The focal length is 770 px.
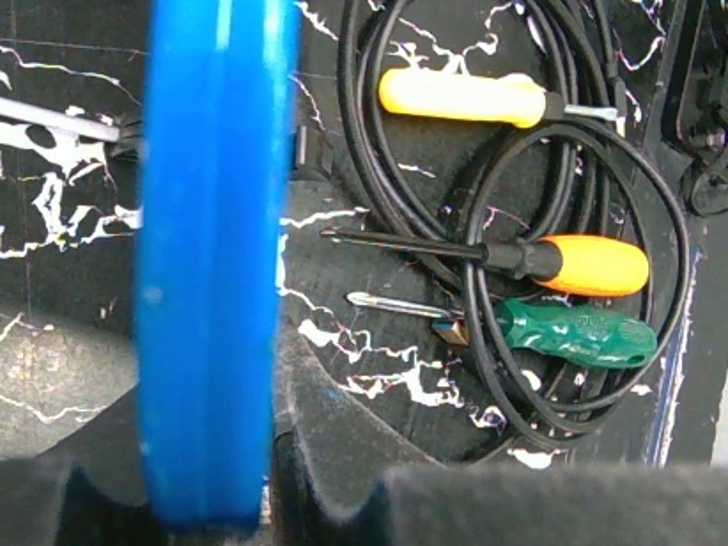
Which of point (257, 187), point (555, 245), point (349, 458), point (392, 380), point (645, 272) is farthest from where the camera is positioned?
point (645, 272)

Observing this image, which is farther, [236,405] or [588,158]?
[588,158]

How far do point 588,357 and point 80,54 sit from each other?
24.5cm

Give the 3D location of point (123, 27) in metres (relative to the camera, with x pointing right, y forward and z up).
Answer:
(-0.078, 0.236, 0.079)

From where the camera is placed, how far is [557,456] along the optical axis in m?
0.379

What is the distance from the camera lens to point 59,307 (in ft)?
0.736

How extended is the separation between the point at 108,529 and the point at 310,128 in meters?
0.248

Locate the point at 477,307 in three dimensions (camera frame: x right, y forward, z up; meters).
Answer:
(0.044, 0.313, -0.013)

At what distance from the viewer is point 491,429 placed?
0.351 metres

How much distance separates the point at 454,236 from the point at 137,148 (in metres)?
0.137

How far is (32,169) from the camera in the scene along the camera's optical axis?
21.8 cm

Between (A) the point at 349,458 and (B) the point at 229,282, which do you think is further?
(A) the point at 349,458

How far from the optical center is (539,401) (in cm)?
33.6

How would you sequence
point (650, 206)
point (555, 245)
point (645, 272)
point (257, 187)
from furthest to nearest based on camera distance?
point (650, 206) > point (645, 272) > point (555, 245) > point (257, 187)

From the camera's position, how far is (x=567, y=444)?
14.39 inches

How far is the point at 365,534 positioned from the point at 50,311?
0.689 feet

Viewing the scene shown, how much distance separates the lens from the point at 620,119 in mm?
388

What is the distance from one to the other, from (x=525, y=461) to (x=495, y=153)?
0.140 metres

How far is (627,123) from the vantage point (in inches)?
16.36

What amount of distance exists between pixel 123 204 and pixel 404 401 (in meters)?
0.142

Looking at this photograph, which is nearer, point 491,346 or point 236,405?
point 236,405

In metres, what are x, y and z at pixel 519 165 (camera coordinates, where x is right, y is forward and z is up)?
(0.070, 0.362, 0.050)

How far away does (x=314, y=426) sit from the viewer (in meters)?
0.089
